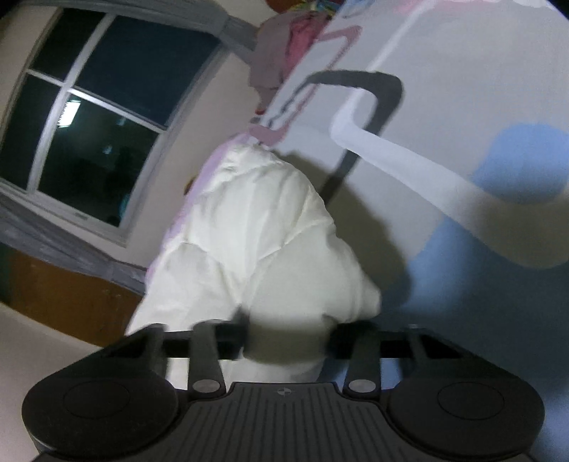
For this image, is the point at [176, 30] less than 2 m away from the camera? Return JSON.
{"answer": true}

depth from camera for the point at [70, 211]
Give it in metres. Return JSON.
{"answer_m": 1.46}

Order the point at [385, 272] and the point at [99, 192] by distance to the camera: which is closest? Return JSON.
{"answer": "point at [385, 272]"}

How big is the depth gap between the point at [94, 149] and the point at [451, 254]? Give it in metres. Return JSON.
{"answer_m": 1.27}

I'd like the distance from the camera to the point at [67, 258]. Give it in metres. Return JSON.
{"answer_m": 1.39}

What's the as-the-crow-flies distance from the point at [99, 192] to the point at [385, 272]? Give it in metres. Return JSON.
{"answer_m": 1.97}

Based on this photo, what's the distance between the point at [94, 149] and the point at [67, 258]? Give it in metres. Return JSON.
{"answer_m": 0.77}

